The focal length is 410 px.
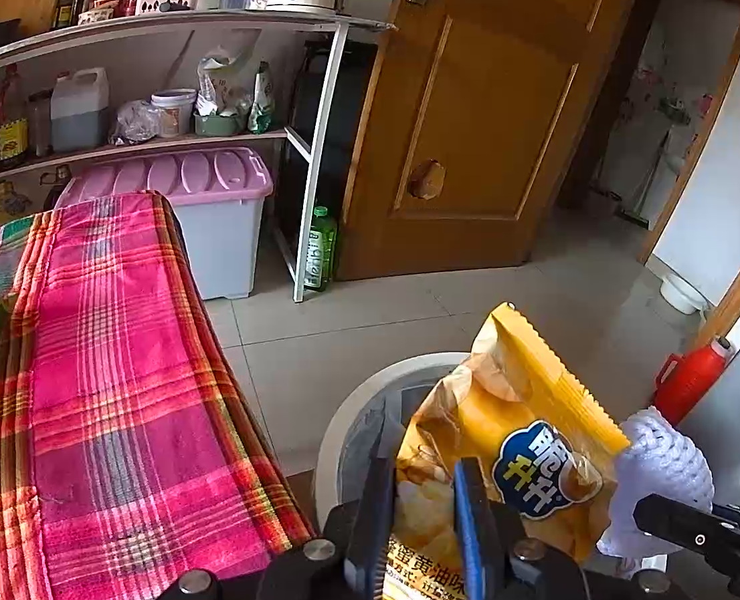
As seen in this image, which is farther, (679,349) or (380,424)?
(679,349)

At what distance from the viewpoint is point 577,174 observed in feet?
7.890

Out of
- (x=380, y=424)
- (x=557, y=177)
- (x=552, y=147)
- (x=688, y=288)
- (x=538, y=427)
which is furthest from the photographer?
(x=688, y=288)

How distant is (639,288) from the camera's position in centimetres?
176.3

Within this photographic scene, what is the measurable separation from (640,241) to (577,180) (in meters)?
0.664

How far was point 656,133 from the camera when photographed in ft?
8.474

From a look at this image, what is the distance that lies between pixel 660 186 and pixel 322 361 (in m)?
3.341

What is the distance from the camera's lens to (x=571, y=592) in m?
0.051

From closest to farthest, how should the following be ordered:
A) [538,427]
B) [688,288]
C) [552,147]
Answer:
1. [538,427]
2. [552,147]
3. [688,288]

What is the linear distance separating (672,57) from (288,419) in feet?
11.707

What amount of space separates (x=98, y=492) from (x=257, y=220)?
0.858 m

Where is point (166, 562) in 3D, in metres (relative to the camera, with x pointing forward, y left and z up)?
(0.117, 0.080, -0.092)

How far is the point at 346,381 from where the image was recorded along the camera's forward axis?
2.977 ft

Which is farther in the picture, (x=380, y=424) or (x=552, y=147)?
(x=552, y=147)

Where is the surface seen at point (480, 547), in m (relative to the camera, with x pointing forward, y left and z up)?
(0.069, -0.021, -0.049)

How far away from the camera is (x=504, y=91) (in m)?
1.022

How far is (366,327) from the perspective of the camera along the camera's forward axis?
1072 mm

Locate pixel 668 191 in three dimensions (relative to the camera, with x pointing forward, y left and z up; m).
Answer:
(2.711, -2.431, 1.030)

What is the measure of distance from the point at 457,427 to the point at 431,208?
1.115 metres

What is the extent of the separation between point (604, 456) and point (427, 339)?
947 millimetres

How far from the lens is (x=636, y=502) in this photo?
14.1 cm

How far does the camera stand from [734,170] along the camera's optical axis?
4.740 ft

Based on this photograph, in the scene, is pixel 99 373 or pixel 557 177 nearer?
pixel 99 373
